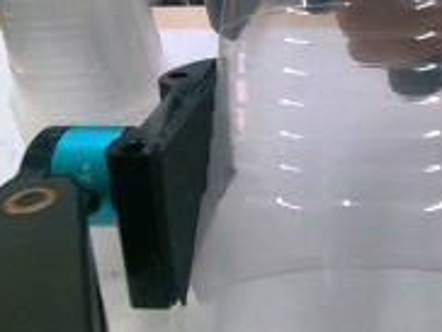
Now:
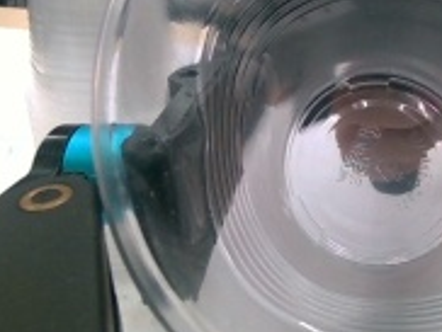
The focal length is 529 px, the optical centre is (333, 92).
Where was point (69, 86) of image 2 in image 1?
[52, 85]
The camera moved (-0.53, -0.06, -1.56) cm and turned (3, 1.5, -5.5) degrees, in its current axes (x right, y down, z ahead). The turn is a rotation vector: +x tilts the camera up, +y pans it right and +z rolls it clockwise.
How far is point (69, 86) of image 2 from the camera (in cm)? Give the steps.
Same point in image 1: (52, 85)
Lens distortion: small
With the camera's turn undone = (52, 85) rotated by (-3, -1.5, 5.5) degrees = (35, 85)
Shift in x = 35 - 69 = -34 px
Pixels from centre = 35 - 333 = -298 px
Depth = (focal length * move right - pixels from centre * move ahead) / shift = (529 * (-0.53) - (-298) * (-1.56)) / (-34) = (-280.37 - 464.88) / (-34) = -745.25 / (-34) = 21.9 cm
